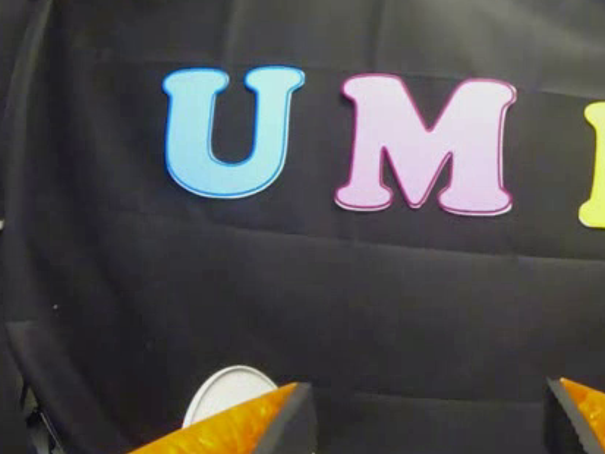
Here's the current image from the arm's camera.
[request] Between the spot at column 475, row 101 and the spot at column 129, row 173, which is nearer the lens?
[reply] the spot at column 475, row 101
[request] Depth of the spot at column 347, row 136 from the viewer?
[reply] about 0.976m
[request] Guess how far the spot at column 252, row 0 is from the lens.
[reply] about 0.996m
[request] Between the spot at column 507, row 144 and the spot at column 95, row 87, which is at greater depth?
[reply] the spot at column 95, row 87
